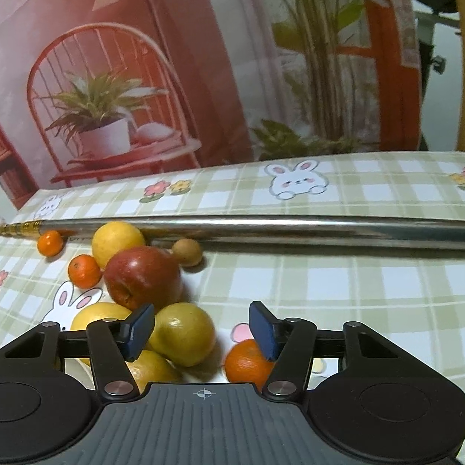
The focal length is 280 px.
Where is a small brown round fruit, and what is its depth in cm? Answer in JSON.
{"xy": [187, 252], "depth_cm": 25.3}
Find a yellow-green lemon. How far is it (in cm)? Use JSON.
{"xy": [182, 333], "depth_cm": 17.0}
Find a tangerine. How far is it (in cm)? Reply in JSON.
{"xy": [245, 361], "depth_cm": 15.4}
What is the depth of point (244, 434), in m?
0.04
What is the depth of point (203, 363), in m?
0.19
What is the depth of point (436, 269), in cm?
17.1
